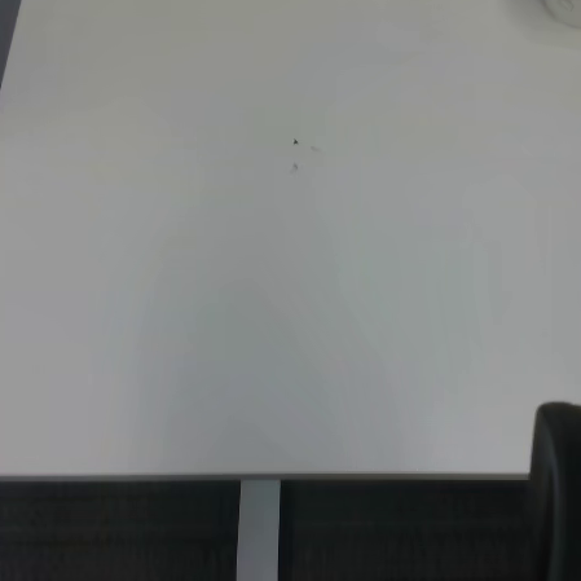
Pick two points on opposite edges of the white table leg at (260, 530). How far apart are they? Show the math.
Physical size: about 6.9 cm
Endpoints: (239, 529), (279, 531)
Size in pixels = sqrt((279 - 239)^2 + (531 - 529)^2) = 40 px
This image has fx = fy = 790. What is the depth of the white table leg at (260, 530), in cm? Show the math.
Depth = focal length * physical size / size in pixels = 790 * 6.9 / 40 = 136.3 cm
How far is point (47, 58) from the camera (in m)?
0.607
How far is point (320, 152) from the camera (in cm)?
56.6
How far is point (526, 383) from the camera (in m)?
0.487
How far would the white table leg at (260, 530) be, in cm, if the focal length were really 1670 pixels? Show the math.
Depth = focal length * physical size / size in pixels = 1670 * 6.9 / 40 = 288.1 cm
